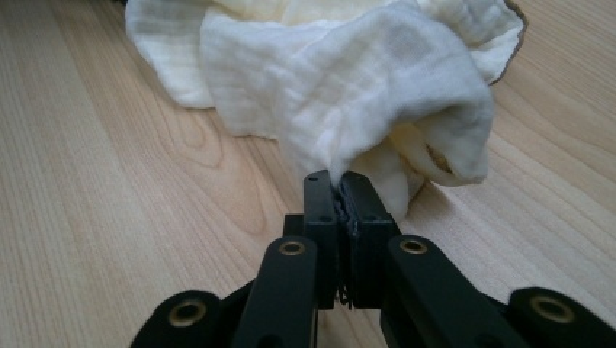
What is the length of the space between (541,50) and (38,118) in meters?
0.246

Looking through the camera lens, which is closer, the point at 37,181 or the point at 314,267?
the point at 314,267

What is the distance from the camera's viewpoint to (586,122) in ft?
0.426

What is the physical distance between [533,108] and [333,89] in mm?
98

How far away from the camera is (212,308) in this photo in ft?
0.186

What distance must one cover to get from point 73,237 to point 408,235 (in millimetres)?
131

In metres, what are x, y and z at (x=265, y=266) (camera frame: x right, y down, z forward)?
(-0.008, 0.018, 0.062)

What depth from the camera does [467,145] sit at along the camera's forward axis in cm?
8.2

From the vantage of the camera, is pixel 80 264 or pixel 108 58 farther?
pixel 108 58

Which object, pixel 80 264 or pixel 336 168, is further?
pixel 80 264

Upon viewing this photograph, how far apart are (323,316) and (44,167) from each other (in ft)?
0.460

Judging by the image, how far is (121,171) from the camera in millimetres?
138

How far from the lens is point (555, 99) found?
0.446ft

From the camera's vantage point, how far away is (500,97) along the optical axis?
139 millimetres

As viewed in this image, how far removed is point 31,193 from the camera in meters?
0.137

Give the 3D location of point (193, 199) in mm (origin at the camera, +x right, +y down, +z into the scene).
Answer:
(-47, 11, 129)

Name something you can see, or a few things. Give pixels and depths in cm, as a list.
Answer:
- cloth (349, 80): 9.3 cm

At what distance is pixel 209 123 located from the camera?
145 millimetres
